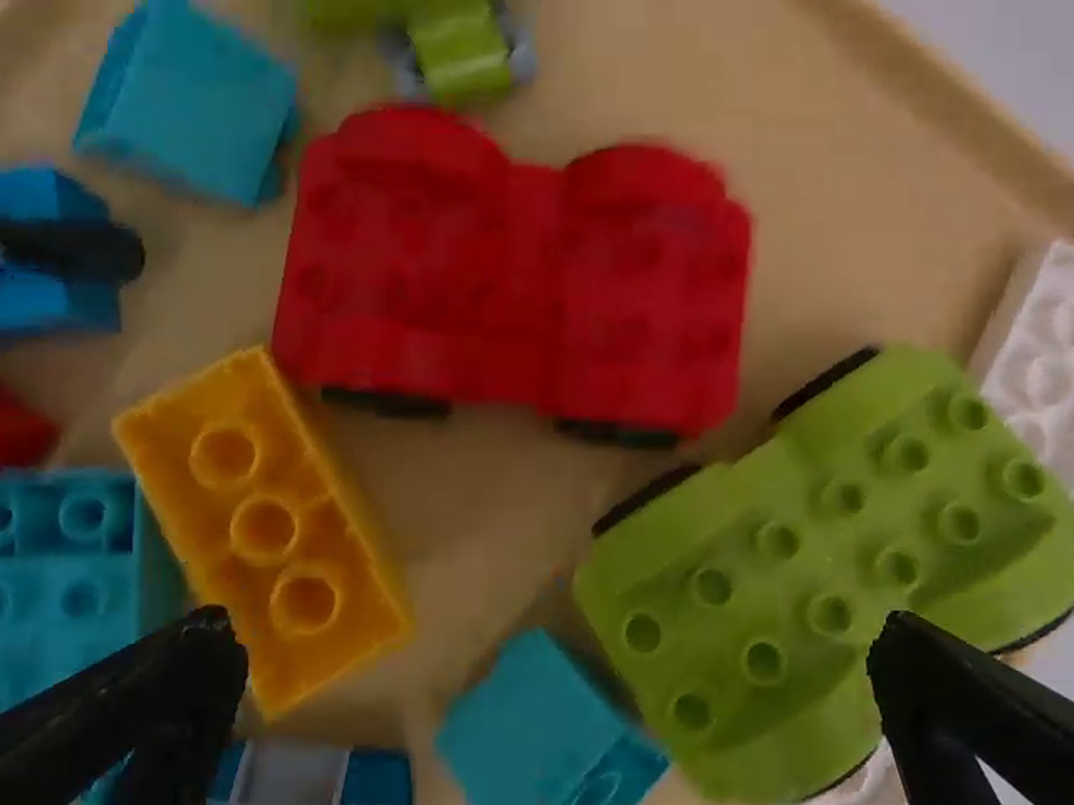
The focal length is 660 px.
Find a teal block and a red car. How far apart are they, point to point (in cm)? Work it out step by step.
Teal block: pixel (67, 564), depth ≈ 12.3 cm
Red car: pixel (512, 279), depth ≈ 13.1 cm
Difference in the image plane ≈ 10.1 cm
Depth difference = 13.1 − 12.3 = 0.8 cm
Total distance = √(difference in the image plane² + depth difference²) = √(10.1² + 0.8²) = 10.1 cm
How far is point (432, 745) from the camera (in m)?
0.146
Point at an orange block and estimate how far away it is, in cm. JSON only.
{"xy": [260, 529], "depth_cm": 12.7}
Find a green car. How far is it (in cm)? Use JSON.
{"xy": [806, 589], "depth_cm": 12.3}
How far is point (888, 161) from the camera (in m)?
0.164
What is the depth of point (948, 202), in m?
0.164
